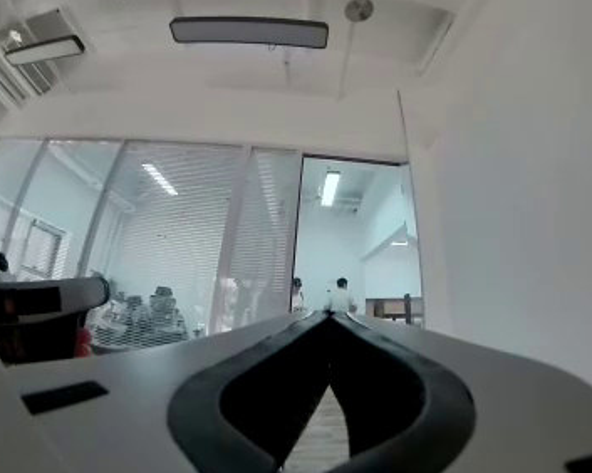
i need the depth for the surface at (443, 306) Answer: approx. 171.8 cm
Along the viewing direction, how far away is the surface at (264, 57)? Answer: approx. 235.7 cm
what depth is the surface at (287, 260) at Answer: approx. 183.7 cm
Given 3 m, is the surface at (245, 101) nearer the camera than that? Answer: yes
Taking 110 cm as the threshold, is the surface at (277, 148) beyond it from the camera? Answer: yes
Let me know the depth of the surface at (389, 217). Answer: approx. 360.6 cm
